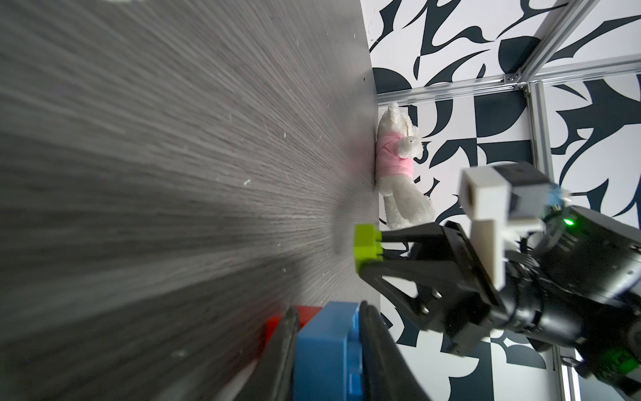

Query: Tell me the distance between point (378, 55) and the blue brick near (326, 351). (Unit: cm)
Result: 65.1
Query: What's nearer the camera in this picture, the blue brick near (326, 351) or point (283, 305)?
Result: blue brick near (326, 351)
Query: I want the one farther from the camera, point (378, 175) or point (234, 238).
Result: point (378, 175)
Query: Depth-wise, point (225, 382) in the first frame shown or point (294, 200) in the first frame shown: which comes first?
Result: point (225, 382) in the first frame shown
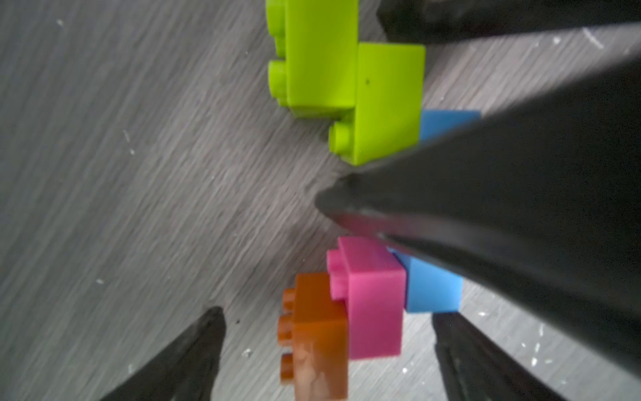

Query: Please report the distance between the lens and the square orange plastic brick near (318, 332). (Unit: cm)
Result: 7.1
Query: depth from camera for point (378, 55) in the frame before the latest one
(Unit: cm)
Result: 58.4
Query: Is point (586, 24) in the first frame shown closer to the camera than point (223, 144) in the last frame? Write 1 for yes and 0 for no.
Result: 0
